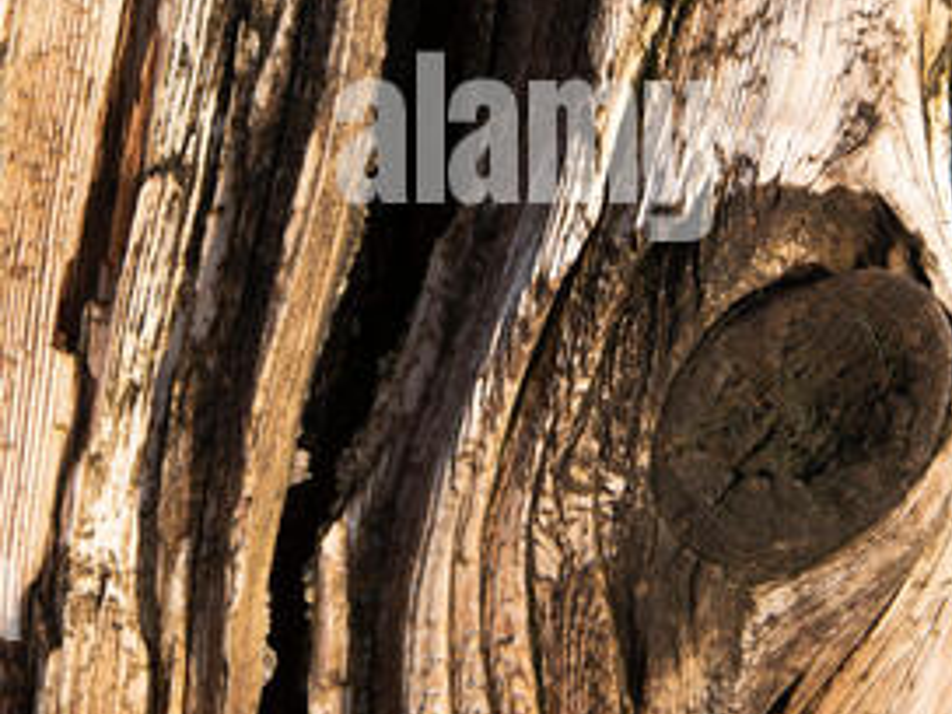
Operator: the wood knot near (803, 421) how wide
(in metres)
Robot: 0.035 meters
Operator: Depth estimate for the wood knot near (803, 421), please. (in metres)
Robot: 0.345 meters
